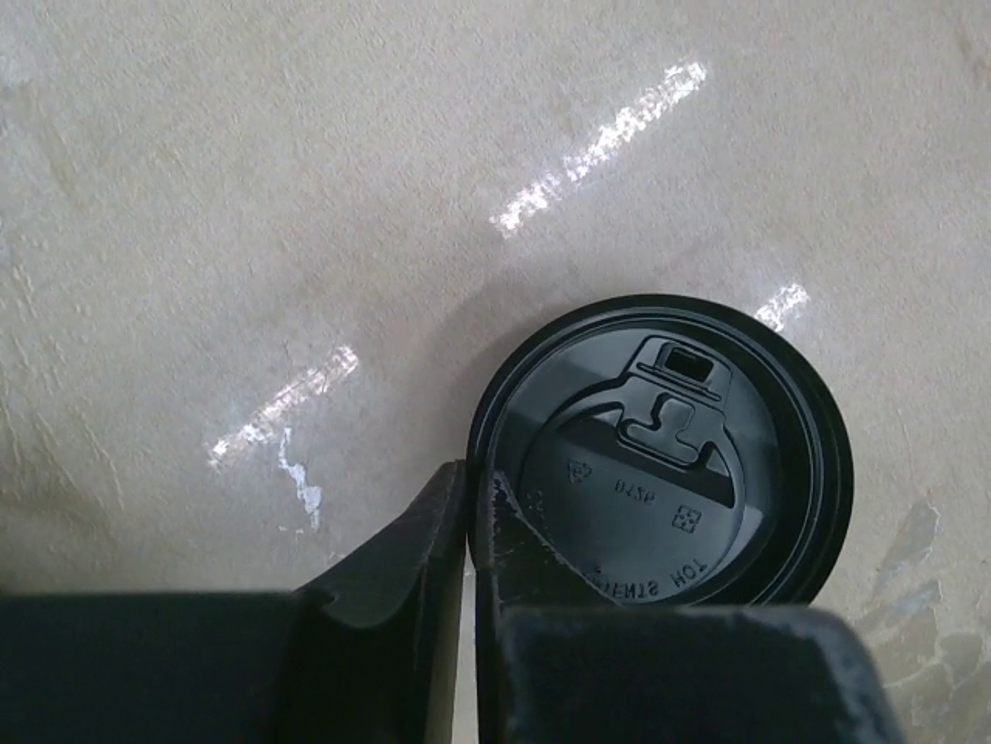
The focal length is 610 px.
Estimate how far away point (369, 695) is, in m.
0.049
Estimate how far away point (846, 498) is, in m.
0.144
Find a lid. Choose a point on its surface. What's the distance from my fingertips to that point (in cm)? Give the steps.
Where the fingertips would meet: pixel (472, 476), depth ≈ 14.8 cm
Lid: pixel (658, 434), depth ≈ 15.4 cm
Ahead = object depth − fingertip depth = 15.4 − 14.8 = 0.6 cm
Right of the fingertips ≈ 4.7 cm
Down from the fingertips ≈ -1.0 cm
Total distance = √(ahead² + right² + down²) = √(0.6² + 4.7² + (-1.0)²) = 4.8 cm
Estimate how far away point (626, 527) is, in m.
0.156
